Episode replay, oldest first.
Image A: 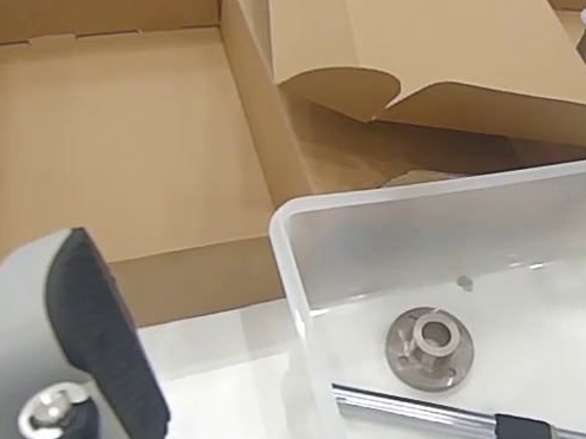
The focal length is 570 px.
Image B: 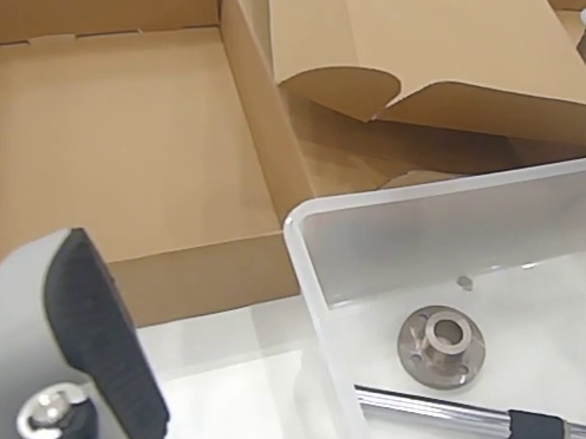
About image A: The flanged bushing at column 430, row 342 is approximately 56 millimetres in width.
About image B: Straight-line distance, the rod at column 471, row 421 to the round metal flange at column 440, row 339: 60 millimetres.
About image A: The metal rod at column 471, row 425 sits 335 millimetres from the camera.
